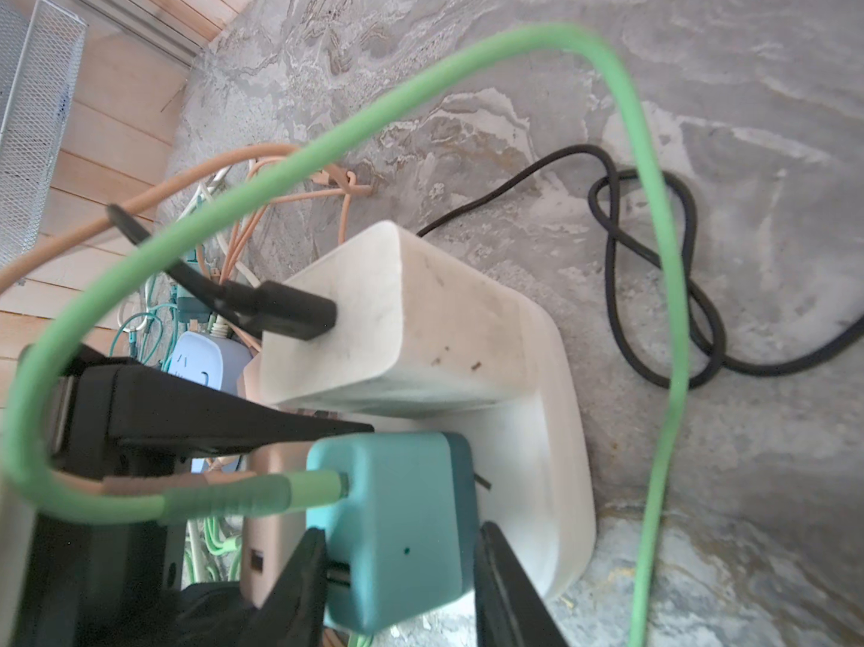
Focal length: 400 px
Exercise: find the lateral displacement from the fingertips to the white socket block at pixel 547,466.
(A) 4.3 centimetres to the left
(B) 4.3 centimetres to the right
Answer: B
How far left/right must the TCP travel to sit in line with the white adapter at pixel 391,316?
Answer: 0.1 centimetres to the right
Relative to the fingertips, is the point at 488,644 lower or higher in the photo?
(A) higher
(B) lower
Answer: B
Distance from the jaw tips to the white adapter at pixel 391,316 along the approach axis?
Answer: 0.7 centimetres
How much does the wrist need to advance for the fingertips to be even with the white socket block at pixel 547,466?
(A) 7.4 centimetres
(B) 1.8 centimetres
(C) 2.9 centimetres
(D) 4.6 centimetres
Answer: B
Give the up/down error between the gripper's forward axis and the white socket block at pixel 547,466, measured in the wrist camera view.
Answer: 0.6 centimetres up
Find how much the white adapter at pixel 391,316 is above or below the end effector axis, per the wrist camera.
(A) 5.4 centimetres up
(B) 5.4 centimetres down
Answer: A
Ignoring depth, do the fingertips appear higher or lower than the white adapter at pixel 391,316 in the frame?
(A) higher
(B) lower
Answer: B
